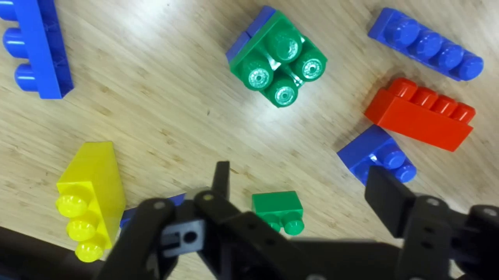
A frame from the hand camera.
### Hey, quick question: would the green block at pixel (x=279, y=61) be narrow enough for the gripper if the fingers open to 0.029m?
No

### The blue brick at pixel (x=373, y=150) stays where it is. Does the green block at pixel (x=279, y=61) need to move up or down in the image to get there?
down

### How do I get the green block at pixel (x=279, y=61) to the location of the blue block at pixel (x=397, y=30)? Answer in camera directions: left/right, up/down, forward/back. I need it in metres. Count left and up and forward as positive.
(-0.120, +0.042, +0.043)

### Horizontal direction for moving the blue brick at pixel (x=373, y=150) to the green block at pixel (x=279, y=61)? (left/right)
left

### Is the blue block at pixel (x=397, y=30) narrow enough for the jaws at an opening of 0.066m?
Yes

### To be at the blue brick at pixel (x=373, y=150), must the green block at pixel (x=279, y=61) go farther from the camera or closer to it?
farther

